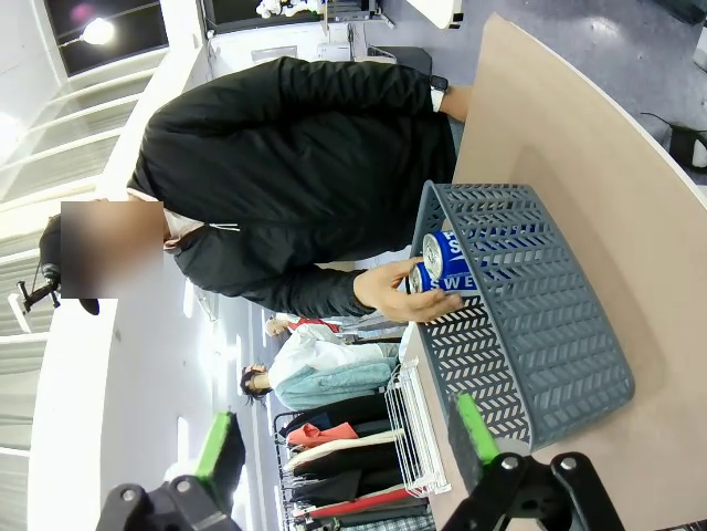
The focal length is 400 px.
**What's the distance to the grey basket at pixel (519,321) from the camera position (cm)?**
36.1 cm.

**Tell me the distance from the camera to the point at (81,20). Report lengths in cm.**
327.7 cm.

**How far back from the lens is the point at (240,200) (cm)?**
71.7 cm.

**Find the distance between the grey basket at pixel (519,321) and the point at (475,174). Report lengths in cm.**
37.6 cm.

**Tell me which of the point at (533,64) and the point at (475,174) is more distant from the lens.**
The point at (475,174).

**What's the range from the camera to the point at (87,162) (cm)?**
299.4 cm.

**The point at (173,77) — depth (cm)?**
343.7 cm.

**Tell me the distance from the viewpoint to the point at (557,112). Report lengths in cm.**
38.8 cm.

